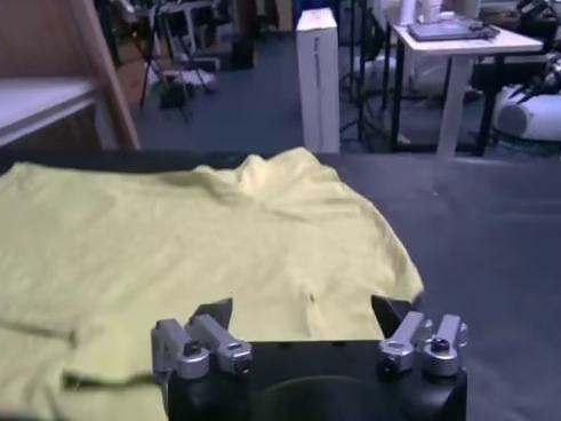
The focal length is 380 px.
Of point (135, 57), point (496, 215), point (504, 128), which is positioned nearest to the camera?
point (496, 215)

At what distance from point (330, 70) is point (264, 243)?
0.848 meters

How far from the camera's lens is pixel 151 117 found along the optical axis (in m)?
3.434

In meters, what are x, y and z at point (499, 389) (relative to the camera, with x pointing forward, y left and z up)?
(0.234, -0.140, -0.114)

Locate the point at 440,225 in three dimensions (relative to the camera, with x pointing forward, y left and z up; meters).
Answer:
(0.383, -0.164, -0.016)

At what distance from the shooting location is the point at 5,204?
1.615 ft

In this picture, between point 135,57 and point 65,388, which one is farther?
point 135,57

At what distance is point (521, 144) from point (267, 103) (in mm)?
2098

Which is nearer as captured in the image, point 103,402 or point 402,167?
point 103,402

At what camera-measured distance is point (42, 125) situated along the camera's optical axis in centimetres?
100.1

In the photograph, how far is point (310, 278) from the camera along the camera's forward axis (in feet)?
1.088

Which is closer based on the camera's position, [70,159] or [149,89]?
[70,159]

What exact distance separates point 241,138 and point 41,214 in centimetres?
240.4

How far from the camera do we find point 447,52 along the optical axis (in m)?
1.097

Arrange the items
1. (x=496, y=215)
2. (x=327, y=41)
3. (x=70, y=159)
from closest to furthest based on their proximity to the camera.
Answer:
1. (x=496, y=215)
2. (x=70, y=159)
3. (x=327, y=41)

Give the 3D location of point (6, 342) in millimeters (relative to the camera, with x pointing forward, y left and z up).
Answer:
(294, 216, -104)

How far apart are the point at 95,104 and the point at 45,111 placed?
23.3 centimetres

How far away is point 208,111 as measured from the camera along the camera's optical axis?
344.8 cm

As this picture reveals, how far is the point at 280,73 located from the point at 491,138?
2750mm

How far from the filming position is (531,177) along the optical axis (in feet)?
1.463

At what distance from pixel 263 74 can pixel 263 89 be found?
69.7 cm

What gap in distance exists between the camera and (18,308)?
0.325 meters

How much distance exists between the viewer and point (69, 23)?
1379mm
